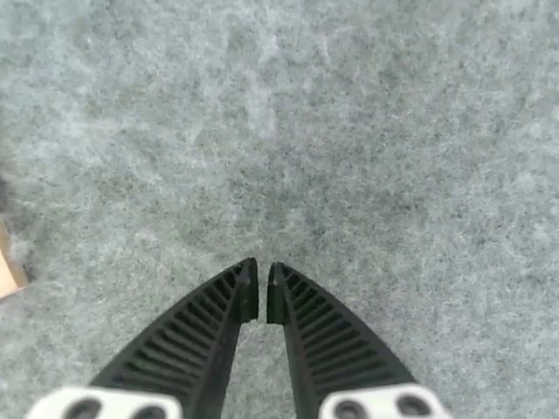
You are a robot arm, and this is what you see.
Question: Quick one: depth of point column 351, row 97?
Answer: Close to 16.0 cm.

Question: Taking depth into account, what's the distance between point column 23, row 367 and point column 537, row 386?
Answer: They're about 20.5 cm apart.

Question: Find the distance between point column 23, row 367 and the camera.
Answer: About 14.7 cm.

